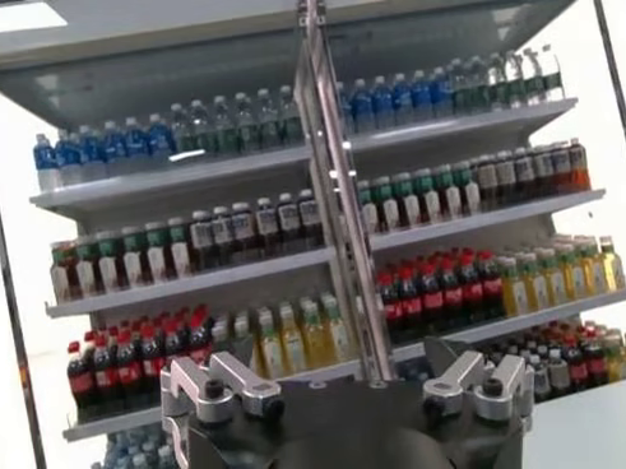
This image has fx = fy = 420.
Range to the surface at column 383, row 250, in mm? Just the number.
1640
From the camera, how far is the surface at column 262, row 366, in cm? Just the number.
128.5
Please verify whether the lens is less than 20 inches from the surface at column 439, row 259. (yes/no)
No.
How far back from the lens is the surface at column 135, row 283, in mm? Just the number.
1283
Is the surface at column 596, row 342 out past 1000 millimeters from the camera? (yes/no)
Yes.
